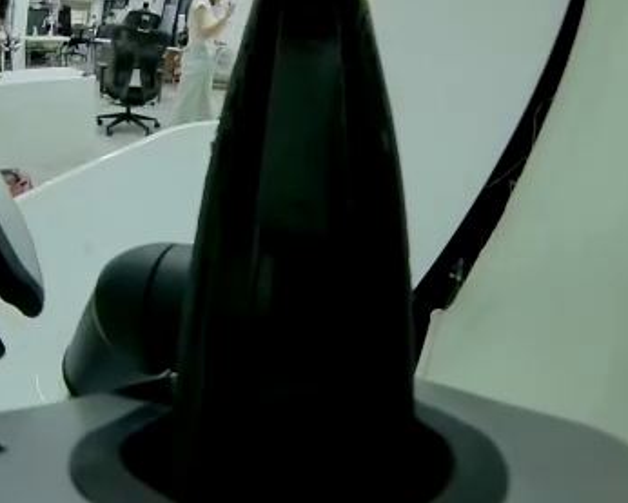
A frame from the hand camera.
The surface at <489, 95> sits 24.5 cm from the camera.
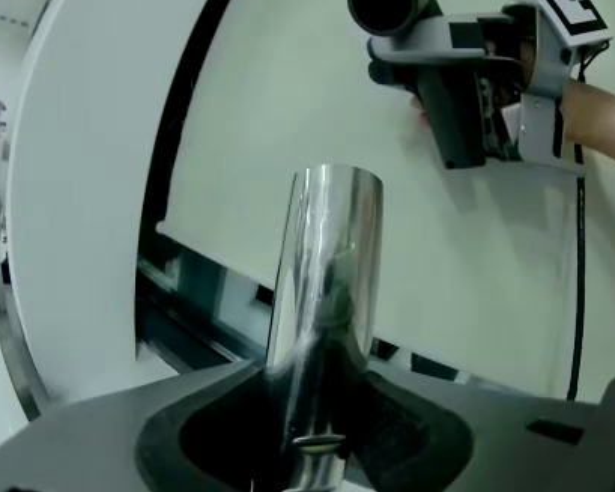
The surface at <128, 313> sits 35.4 cm from the camera.
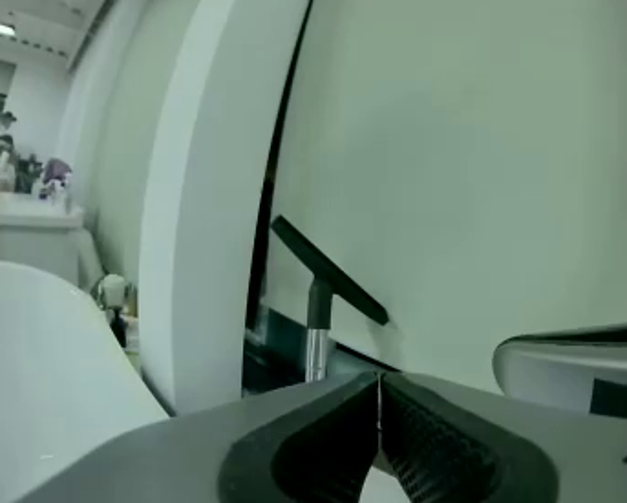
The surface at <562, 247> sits 31.0 cm from the camera.
